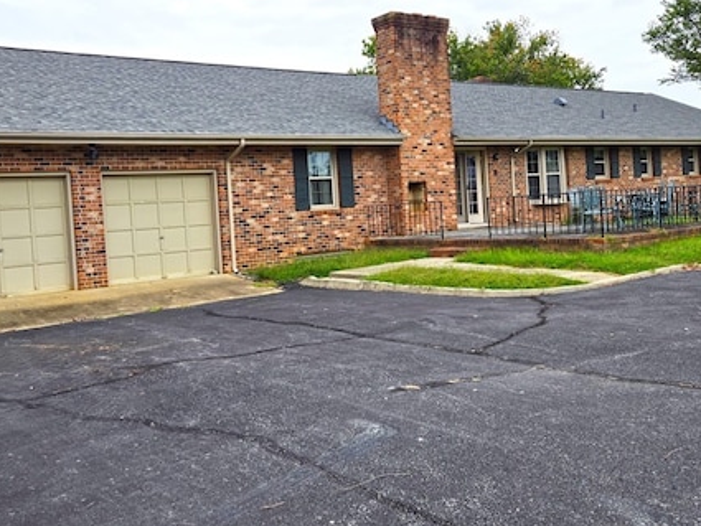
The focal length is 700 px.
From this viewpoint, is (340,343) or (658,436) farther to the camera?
(340,343)

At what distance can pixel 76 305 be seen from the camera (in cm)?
1137

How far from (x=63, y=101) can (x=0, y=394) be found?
9153 millimetres

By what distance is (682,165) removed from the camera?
2494 centimetres

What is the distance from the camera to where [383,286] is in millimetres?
11921

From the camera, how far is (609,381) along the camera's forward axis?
576 centimetres

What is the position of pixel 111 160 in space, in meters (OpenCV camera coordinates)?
(-4.65, -1.98, 13.19)

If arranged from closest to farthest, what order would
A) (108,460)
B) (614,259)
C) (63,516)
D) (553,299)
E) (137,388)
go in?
(63,516) → (108,460) → (137,388) → (553,299) → (614,259)

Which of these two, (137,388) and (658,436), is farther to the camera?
(137,388)

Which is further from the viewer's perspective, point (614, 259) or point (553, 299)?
point (614, 259)

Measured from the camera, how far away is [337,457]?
429 cm

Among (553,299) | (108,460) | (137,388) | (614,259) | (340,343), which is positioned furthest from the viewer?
(614,259)

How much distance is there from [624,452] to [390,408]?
1.61m

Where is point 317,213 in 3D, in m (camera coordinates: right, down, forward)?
(-0.78, -1.16, 16.32)

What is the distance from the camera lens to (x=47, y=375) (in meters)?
6.87

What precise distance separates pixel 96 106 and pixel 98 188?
211 cm

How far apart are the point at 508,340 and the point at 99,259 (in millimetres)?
8574

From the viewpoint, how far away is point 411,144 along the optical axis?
1769cm

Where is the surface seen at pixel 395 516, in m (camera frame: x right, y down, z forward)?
(0.21, 1.22, 3.51)

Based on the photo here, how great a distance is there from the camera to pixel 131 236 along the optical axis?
13729 millimetres

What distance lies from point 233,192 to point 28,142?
4.45 metres

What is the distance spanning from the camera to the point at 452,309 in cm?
954

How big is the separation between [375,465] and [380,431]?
596 mm
